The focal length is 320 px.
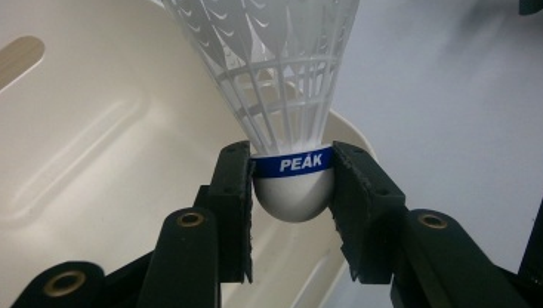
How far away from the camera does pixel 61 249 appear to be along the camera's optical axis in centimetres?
26.2

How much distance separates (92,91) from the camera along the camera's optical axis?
0.931ft

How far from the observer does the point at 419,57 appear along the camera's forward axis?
0.371 m

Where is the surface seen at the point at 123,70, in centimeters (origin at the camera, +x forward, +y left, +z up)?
(28.5, 13.5, 7.6)

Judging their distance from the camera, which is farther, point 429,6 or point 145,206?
point 429,6

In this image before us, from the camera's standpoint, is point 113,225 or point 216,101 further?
point 113,225

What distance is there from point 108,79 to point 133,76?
0.072ft

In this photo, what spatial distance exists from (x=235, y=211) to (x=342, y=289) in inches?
8.92

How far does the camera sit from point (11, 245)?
10.27 inches

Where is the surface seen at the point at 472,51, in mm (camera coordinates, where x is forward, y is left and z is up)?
(378, -236, 121)

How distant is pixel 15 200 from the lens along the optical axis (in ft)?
0.888

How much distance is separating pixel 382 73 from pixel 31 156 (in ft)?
1.168

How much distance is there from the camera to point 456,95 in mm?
352

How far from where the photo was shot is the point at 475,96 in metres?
0.352

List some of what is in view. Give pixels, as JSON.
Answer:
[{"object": "white shuttlecock", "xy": [280, 82]}]

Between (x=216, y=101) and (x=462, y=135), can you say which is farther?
(x=462, y=135)

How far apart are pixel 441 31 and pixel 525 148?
16.3 cm

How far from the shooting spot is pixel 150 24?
20.7 cm
